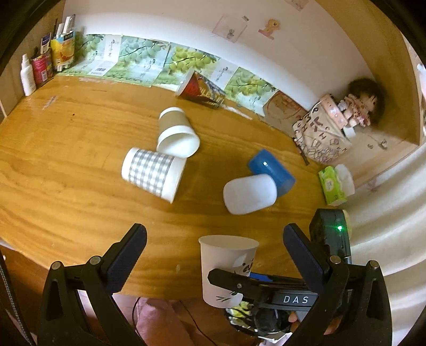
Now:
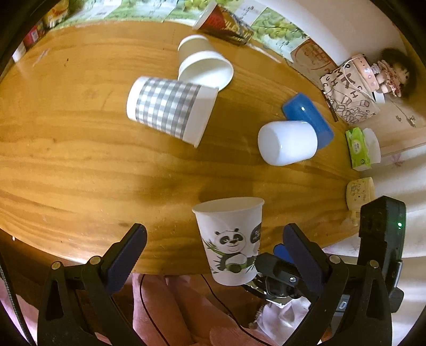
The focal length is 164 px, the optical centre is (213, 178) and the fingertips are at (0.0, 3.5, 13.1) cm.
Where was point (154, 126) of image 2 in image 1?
[141, 187]
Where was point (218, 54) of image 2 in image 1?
[188, 127]
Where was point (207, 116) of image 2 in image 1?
[178, 180]
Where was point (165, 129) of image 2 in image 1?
[148, 189]
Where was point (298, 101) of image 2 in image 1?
[261, 157]
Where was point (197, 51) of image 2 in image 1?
[172, 126]
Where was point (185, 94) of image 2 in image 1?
[163, 164]
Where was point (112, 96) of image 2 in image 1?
[110, 157]
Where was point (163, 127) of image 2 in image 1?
[148, 188]
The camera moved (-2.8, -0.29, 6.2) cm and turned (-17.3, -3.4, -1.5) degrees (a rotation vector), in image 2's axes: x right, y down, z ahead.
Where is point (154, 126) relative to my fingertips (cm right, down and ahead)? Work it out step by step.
In image 1: (141, 187)
Lens distortion: small
Corrected for the turn = (141, 187) rotated by (17.3, 3.4, 1.5) degrees = (151, 135)
Parallax in y = 135 − 126 = 9 px, too small to triangulate
Estimated depth ≈ 15.5 cm
Right of the camera ≈ -6.1 cm
Down from the camera ≈ -5.3 cm
From the fingertips = (right, down, depth) − fingertips = (-6.1, -5.3, 15.5) − (0.0, 3.5, 13.1) = (-6.1, -8.8, 2.4) cm
Between the fingers? no
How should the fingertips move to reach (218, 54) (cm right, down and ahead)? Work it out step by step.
In image 1: (188, 127)
Lens distortion: too large to triangulate
Estimated depth ≈ 16.0 cm
Right of the camera ≈ 0.6 cm
Down from the camera ≈ -15.3 cm
From the fingertips = (right, down, depth) − fingertips = (0.6, -15.3, 16.0) − (0.0, 3.5, 13.1) = (0.6, -18.8, 2.9) cm
Between the fingers? no
